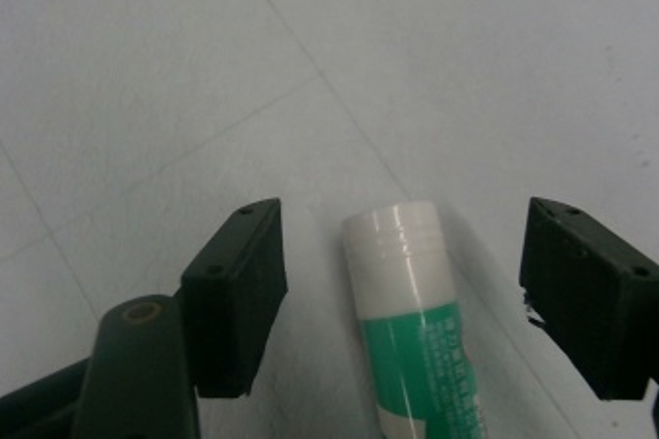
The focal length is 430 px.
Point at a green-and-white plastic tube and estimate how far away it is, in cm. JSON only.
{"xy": [392, 239], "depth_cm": 10.2}
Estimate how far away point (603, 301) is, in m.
0.069
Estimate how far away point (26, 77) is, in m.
0.130
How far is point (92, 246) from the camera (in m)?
0.122
